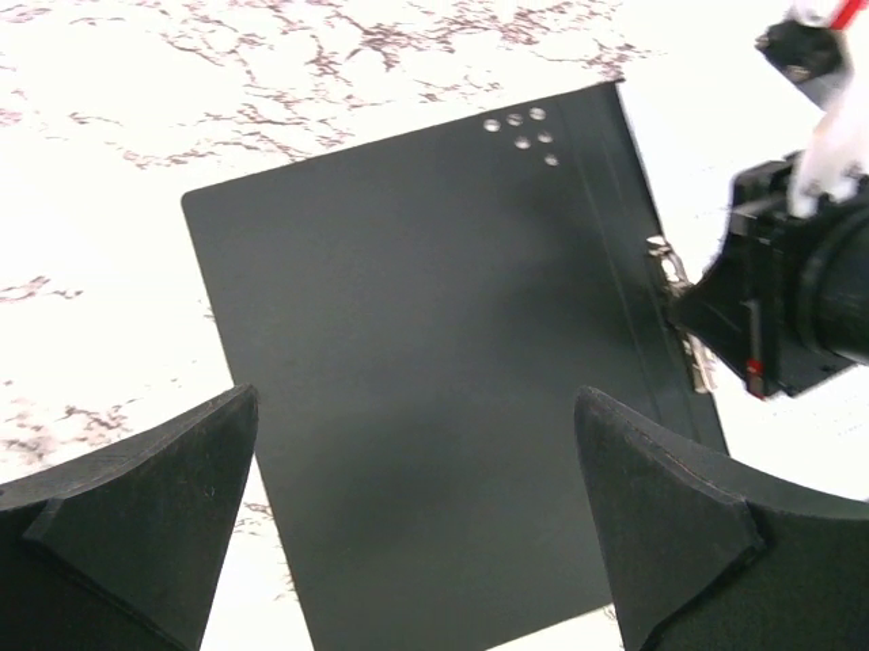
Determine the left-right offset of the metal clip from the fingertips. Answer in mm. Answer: 153 mm right.
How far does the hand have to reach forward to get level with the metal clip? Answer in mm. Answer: 155 mm.
